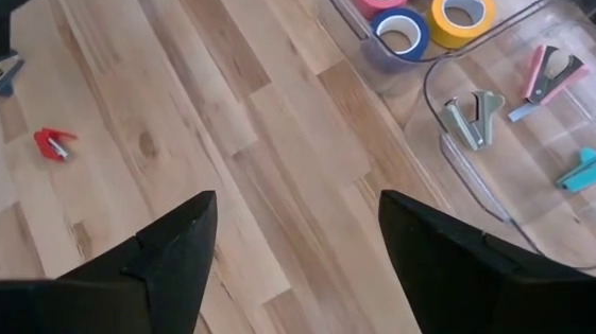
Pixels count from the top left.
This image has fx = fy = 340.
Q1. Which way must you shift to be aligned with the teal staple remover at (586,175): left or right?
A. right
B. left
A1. A.

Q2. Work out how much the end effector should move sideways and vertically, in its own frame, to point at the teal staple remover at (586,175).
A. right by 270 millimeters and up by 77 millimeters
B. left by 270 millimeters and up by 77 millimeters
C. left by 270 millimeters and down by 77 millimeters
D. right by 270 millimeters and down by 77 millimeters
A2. D.

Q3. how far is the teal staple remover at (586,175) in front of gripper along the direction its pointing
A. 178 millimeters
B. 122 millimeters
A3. A.

